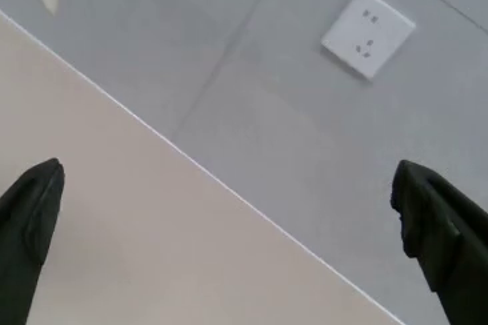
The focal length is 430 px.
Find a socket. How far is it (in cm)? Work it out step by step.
Location: (370, 31)
Edge pixels: (341, 13), (393, 53)
Apparent size = √((393 − 341)² + (53 − 13)²) = 66 px
True size ≈ 8.7 cm
Distance from the camera = focal length × true size ÷ apparent size = 430 × 8.7 ÷ 66 = 56.7 cm
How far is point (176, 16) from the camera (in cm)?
67.4
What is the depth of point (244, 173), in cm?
69.4
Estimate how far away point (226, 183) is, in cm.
66.4
